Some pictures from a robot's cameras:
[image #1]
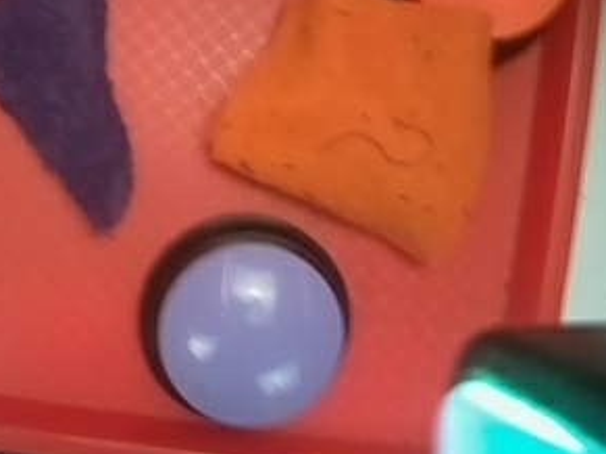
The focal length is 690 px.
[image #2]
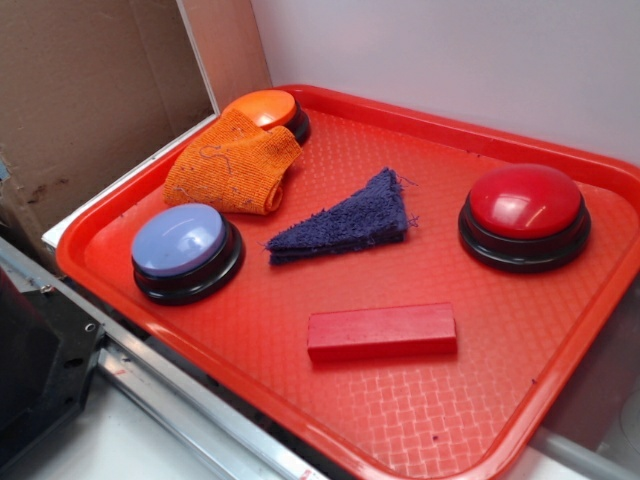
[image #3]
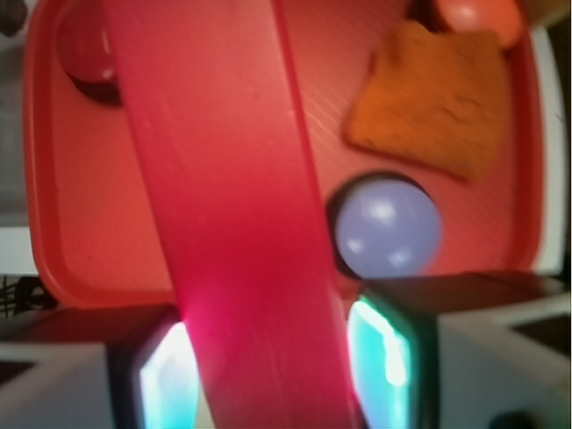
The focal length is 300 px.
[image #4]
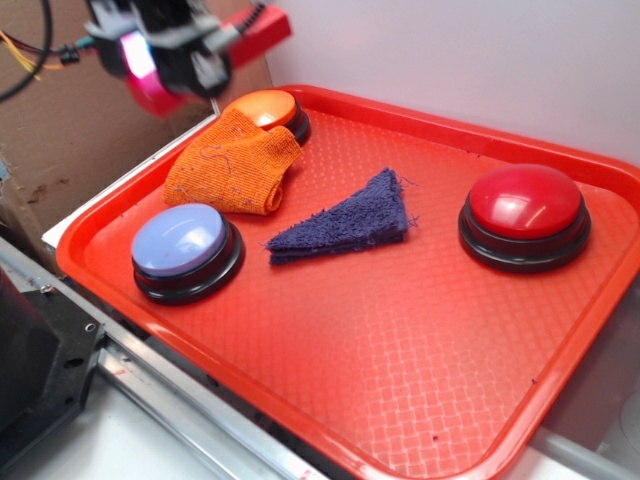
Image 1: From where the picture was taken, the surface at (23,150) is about 280 mm away.
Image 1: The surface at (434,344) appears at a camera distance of 317 mm.
